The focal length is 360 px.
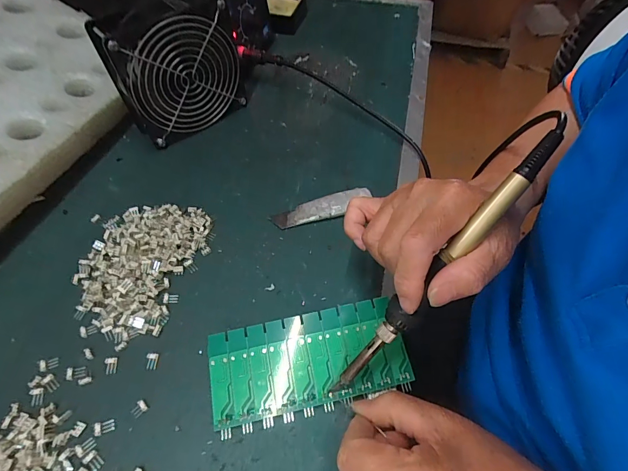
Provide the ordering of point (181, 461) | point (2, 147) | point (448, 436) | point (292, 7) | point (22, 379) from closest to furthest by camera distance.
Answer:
point (448, 436), point (181, 461), point (22, 379), point (2, 147), point (292, 7)

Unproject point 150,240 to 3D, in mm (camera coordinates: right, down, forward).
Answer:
(-140, 4, 319)

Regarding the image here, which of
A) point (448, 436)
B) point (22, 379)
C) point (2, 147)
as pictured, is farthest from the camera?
point (2, 147)

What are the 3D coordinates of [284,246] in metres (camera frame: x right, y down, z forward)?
(-0.026, 0.010, 0.328)

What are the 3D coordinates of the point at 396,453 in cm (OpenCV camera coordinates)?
(4.2, 10.9, 18.1)

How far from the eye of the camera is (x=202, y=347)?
27.9cm

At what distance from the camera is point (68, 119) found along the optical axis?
35.2 cm

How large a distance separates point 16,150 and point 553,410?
46.4 cm

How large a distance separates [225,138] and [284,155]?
0.238 ft

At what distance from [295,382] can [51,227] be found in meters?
0.270

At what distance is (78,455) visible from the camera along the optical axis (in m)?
0.240

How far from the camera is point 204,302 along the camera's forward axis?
0.985 ft

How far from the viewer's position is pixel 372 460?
0.596 feet

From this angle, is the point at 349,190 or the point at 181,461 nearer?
the point at 181,461

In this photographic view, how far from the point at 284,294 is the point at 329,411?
0.315 ft

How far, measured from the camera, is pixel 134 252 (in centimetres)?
31.3

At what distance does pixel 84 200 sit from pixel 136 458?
240 mm

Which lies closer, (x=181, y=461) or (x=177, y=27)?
(x=181, y=461)

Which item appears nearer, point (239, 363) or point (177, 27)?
point (239, 363)

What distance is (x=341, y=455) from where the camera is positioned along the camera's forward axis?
191 mm

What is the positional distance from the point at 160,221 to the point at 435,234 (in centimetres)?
24.7

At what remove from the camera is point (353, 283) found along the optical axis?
0.308 meters

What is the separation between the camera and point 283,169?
1.255ft
